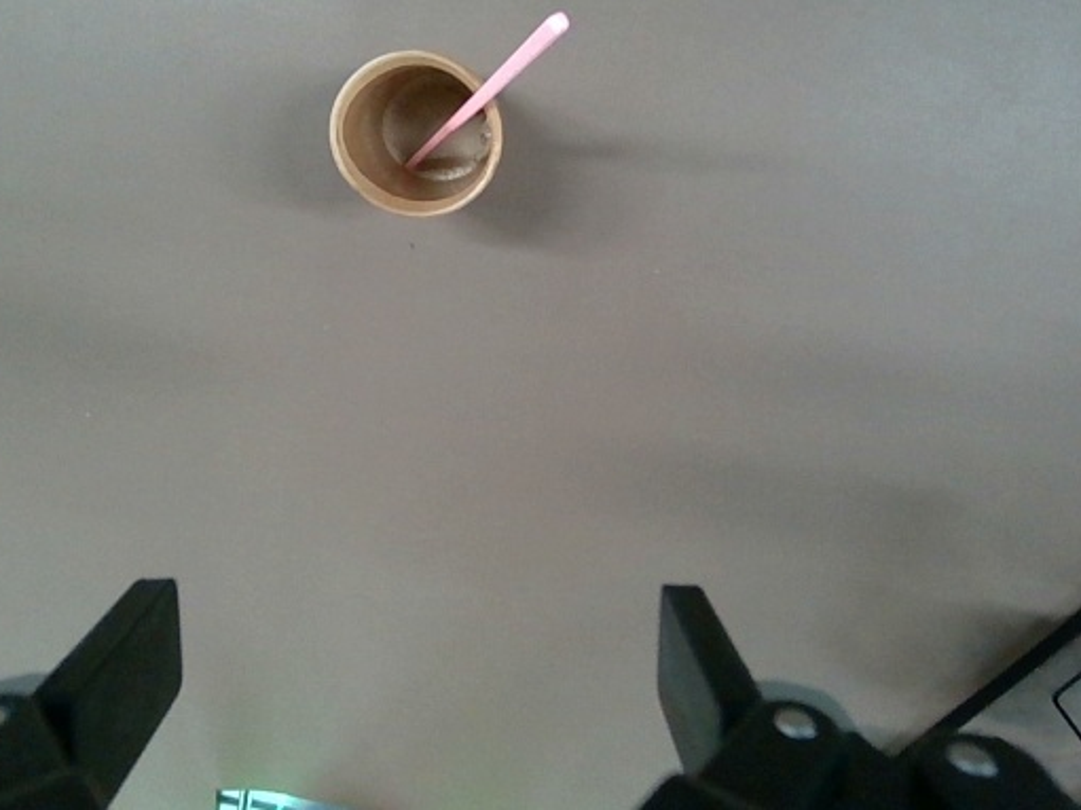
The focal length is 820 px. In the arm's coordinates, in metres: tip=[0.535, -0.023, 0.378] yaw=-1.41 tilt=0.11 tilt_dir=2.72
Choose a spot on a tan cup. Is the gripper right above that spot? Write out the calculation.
Tan cup: pixel (364, 138)
Where the gripper would land: (495, 274)
Gap right in the image ~ -0.070 m
Gap up in the image ~ 0.089 m
Image right, in the arm's axes = (cos(yaw), sin(yaw)) = (cos(-1.41), sin(-1.41)) = (0.160, -0.987)
Image up, in the arm's axes = (-sin(yaw), cos(yaw)) = (0.987, 0.160)
Move = gap right * image right + gap up * image up = -0.070 * (0.160, -0.987) + 0.089 * (0.987, 0.160) = (0.077, 0.083) m
Target = tip + move = (0.535, -0.023) + (0.077, 0.083) = (0.612, 0.060) m
Length of the move = sqrt(0.077**2 + 0.083**2) = 0.113 m
Lined up (within 0.02 m)? 0.113 >= 0.02, so no
